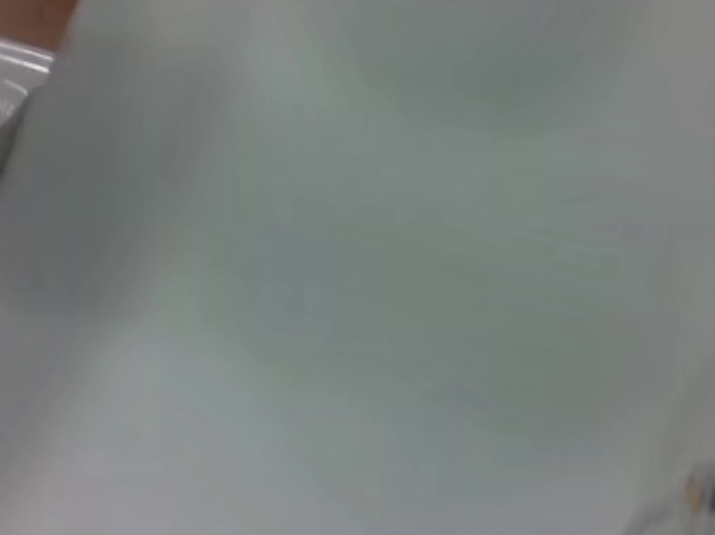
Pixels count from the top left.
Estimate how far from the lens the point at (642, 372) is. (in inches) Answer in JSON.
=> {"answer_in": 8.8}
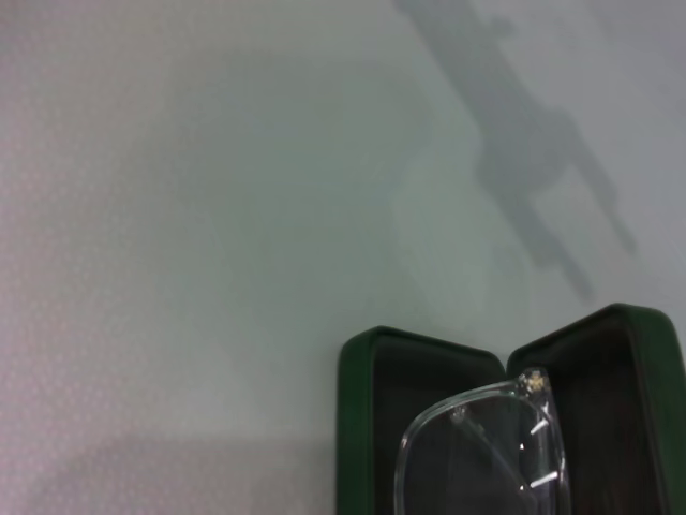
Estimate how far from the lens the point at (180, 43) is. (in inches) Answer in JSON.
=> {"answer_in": 8.1}
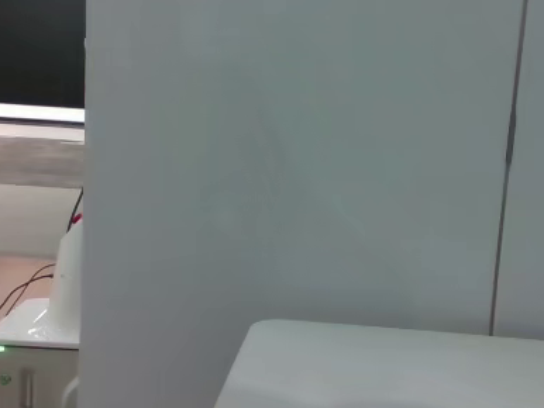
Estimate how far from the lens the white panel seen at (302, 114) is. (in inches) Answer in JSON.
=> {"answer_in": 28.7}
